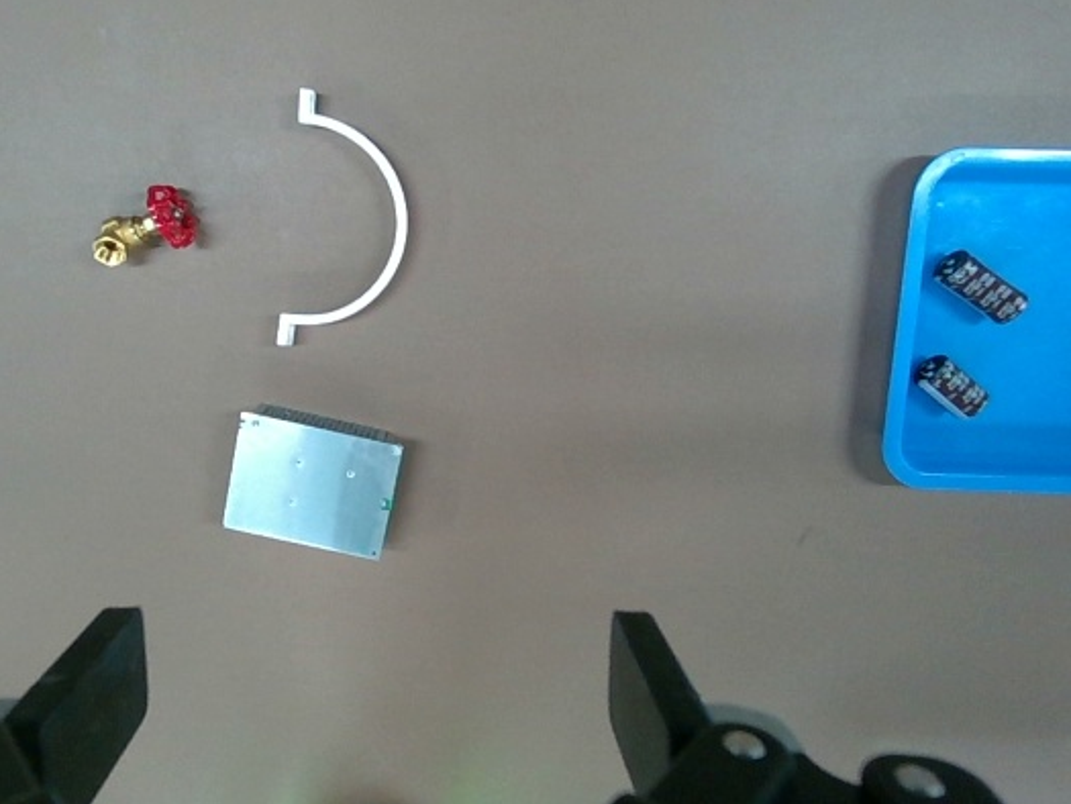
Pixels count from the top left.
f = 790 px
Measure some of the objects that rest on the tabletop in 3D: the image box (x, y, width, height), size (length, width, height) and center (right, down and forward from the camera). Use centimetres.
1. brass valve: [92, 184, 106, 83], [7.9, 4.8, 4.2], [-30.2, -13.6, 57.1] cm

